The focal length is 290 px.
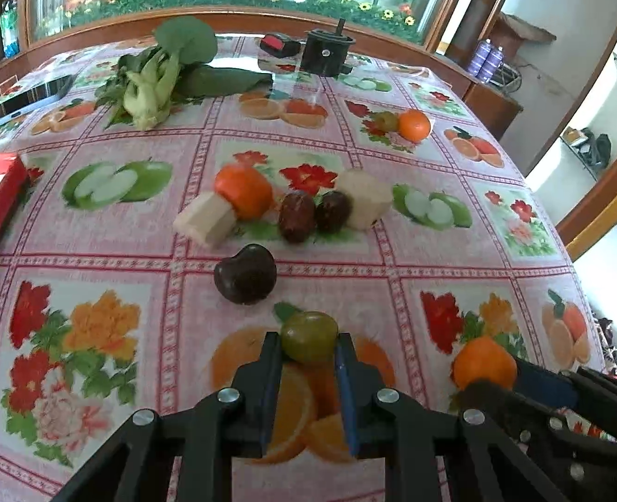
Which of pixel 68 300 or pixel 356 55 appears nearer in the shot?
pixel 68 300

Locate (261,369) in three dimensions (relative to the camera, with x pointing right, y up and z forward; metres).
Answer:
(-0.016, -0.041, 0.092)

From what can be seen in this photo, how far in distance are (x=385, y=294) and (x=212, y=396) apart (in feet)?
0.367

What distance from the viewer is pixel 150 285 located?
0.128 metres

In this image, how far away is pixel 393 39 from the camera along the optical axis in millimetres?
928

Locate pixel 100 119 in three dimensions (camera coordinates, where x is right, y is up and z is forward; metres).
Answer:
(-0.197, 0.129, 0.199)

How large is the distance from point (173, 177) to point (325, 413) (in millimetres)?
166

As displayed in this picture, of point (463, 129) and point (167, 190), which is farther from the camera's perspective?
point (463, 129)

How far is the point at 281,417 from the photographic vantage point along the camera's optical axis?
0.358 ft

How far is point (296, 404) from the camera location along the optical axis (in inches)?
4.47

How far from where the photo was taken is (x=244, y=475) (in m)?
0.090

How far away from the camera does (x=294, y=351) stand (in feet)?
0.374

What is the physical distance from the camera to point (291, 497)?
0.088 metres

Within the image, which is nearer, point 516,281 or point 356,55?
point 516,281

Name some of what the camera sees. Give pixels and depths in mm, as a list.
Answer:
- dark purple fruit (245,273): 123 mm
- small green fruit (309,337): 113 mm

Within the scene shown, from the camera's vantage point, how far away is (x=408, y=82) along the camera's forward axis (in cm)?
38.7

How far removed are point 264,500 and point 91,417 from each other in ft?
0.276

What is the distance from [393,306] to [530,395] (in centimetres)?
9.9
